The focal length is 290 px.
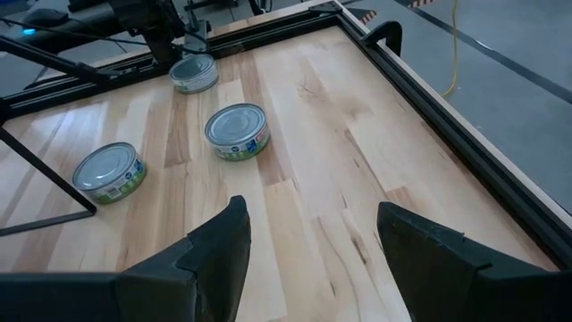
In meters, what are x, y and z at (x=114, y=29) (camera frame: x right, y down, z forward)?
(-0.491, -0.377, 0.805)

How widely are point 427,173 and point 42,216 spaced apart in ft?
1.640

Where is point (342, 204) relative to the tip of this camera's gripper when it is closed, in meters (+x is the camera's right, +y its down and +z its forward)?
(0.047, 0.026, 0.208)

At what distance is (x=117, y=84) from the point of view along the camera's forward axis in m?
0.602

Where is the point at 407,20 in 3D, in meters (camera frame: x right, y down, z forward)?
(0.974, -1.182, 2.377)

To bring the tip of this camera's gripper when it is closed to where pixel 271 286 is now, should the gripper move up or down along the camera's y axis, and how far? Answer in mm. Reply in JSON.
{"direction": "down", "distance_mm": 97}

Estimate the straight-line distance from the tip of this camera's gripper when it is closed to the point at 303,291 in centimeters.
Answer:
18.3

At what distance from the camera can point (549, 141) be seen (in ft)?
4.373

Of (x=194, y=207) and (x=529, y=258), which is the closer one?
(x=529, y=258)

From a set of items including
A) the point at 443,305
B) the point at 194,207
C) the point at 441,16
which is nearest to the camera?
the point at 443,305

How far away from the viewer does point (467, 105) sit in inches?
62.49

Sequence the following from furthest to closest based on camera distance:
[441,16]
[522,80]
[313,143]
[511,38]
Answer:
[441,16]
[511,38]
[522,80]
[313,143]

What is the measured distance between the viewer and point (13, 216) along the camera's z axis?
1.317 feet

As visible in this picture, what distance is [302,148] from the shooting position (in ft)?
1.267

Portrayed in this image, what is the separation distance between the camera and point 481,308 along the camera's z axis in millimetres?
56

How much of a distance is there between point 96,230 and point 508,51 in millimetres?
2362

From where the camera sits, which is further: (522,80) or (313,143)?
(522,80)

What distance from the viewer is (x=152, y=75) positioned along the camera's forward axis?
23.79 inches

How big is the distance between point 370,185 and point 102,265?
31.3 cm

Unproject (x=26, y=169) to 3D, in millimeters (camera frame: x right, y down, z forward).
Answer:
(-433, 10, 471)

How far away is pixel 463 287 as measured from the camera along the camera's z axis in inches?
2.39

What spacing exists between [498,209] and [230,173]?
0.300 metres

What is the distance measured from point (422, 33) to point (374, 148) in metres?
2.257

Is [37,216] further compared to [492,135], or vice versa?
[492,135]

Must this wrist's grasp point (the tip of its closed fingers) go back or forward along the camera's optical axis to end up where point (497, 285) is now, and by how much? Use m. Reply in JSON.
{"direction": "back", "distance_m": 0.057}

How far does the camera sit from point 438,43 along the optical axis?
206.6 centimetres

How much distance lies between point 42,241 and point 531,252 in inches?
20.98
